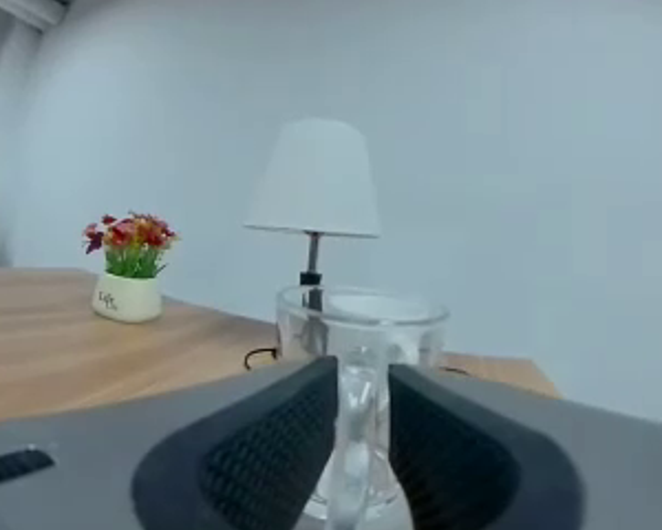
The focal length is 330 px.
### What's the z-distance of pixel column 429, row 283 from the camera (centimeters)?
Looks like 106.9 centimeters.

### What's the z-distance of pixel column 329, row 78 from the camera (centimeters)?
Looks like 114.7 centimeters.

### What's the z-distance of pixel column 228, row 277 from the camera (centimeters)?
Looks like 135.2 centimeters.

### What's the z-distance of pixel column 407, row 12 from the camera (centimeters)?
Looks like 101.7 centimeters.

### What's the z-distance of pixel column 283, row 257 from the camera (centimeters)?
Looks like 126.0 centimeters.

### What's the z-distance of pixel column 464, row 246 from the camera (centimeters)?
Looks like 101.9 centimeters.

